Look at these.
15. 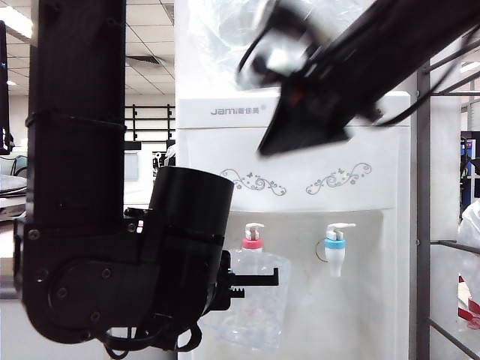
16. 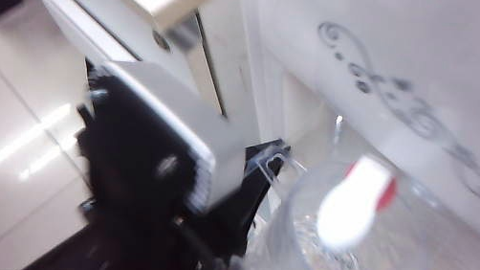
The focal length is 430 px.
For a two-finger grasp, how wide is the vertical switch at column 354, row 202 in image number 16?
0.8 inches.
